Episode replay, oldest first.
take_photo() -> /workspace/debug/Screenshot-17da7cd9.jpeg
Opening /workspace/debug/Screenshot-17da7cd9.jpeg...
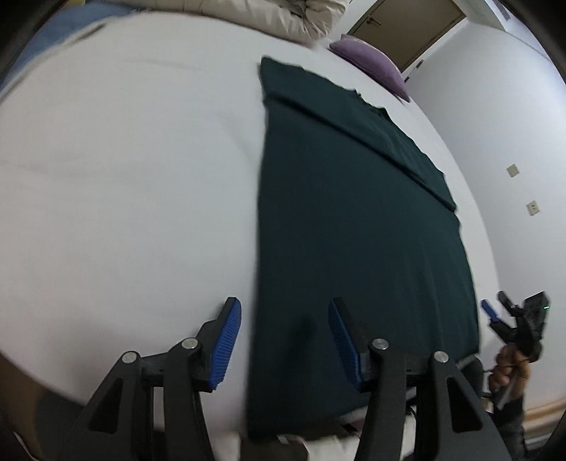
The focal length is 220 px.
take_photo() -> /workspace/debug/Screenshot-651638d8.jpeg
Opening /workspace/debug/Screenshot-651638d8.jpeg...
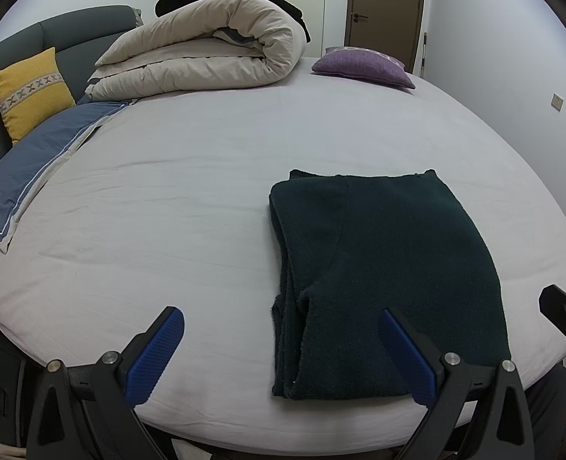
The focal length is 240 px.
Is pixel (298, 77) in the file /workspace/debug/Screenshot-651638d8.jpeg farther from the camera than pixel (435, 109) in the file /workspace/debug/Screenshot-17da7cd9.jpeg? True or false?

False

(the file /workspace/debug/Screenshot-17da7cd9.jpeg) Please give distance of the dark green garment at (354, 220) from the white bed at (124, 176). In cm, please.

20.4

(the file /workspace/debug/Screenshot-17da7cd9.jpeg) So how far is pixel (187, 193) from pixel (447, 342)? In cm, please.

33.5

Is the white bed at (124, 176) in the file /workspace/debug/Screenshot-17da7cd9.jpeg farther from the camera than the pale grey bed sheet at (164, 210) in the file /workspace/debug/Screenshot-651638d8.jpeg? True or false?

False

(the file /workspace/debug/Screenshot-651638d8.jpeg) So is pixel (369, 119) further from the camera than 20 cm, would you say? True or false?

True

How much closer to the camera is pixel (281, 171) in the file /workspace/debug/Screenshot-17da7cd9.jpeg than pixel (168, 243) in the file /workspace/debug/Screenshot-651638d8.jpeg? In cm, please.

6.2

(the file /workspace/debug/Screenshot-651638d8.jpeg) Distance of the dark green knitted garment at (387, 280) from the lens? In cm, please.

17.9

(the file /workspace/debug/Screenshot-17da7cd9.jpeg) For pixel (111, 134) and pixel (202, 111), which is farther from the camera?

pixel (202, 111)

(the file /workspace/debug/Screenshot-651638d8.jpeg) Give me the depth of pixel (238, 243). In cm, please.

25.2

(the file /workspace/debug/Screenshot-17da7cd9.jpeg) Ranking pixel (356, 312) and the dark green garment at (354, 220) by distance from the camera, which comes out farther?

dark green garment at (354, 220)

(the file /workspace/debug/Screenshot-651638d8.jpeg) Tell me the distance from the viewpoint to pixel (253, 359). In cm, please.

17.3

